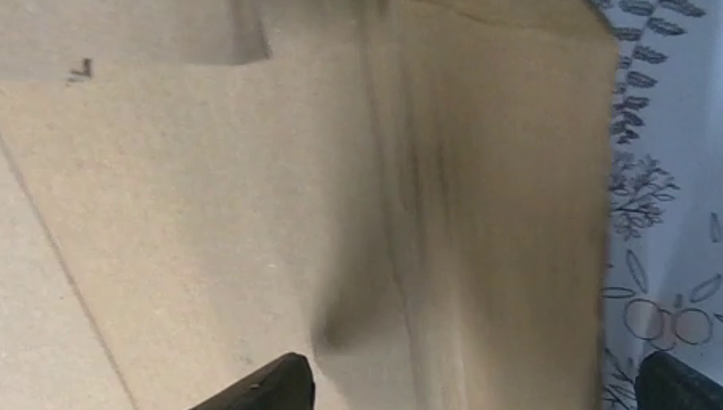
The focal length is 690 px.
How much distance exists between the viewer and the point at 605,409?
14.9 cm

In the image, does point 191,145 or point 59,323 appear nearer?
point 191,145

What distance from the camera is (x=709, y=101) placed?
125 mm

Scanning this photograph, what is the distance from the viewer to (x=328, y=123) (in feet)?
0.489

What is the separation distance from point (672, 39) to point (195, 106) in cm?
9.9

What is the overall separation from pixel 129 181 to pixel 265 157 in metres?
0.035

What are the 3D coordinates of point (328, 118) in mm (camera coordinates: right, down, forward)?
(-6, -17, 149)

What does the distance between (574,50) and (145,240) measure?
0.109 m

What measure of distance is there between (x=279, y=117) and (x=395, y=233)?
35mm

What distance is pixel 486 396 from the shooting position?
0.526 ft

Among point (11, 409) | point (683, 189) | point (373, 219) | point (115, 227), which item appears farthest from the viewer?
point (11, 409)

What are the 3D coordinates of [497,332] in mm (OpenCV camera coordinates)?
(31, 29, 153)

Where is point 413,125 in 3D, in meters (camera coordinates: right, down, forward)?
(0.011, -0.016, 0.147)

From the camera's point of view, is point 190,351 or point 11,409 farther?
point 11,409

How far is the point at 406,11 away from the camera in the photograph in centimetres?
14.0

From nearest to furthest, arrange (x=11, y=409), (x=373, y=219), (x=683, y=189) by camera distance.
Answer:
(x=683, y=189) → (x=373, y=219) → (x=11, y=409)

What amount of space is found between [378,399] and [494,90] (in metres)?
0.083

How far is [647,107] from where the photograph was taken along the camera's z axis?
133 mm

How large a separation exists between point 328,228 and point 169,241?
0.136ft

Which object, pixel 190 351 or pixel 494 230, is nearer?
pixel 494 230

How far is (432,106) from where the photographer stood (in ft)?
0.475

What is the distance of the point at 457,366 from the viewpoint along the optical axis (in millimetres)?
163

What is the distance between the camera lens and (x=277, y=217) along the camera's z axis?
161mm
